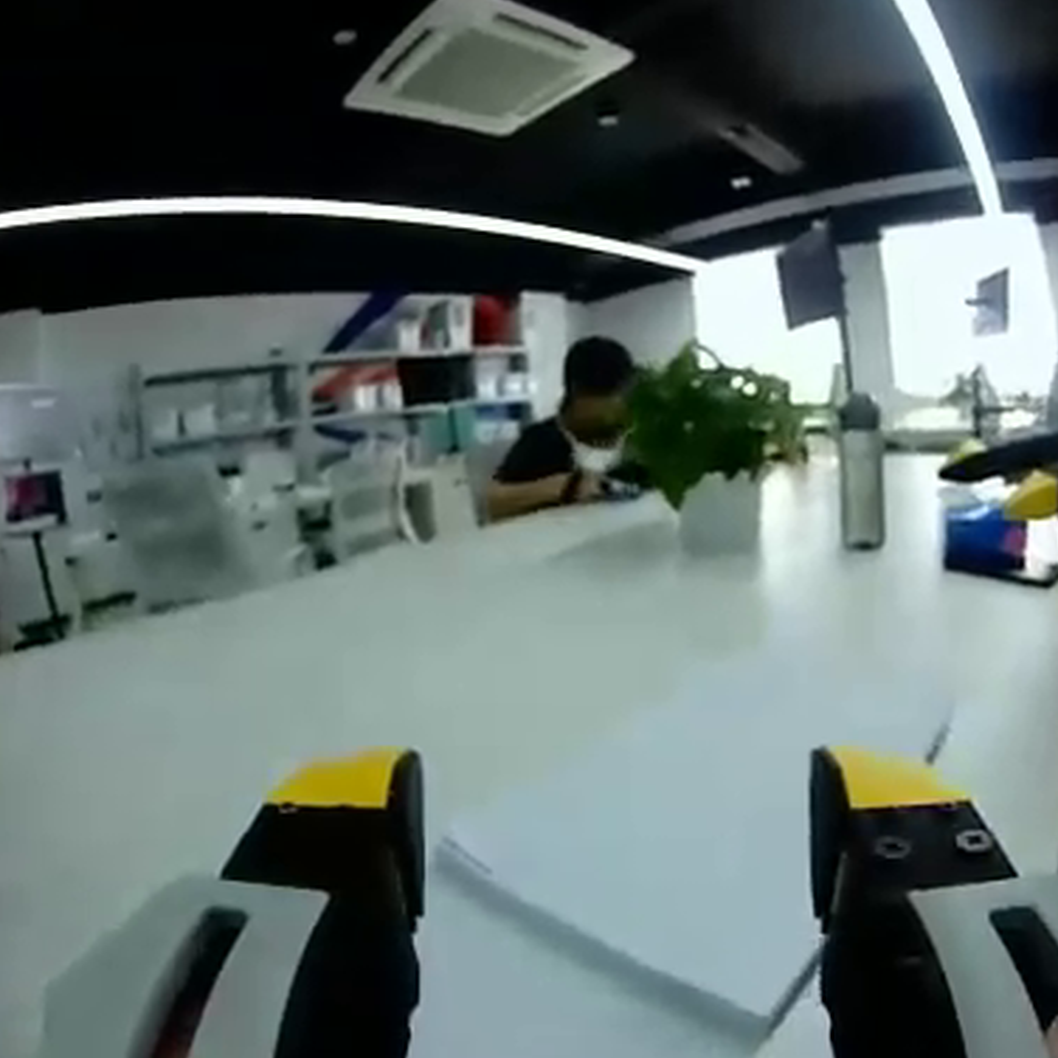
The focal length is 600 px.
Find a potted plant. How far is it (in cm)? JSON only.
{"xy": [710, 420], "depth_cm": 89.8}
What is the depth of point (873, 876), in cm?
6.4
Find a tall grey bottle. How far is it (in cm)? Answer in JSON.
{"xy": [859, 420], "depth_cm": 83.8}
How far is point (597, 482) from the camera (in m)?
1.647
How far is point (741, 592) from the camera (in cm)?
75.6
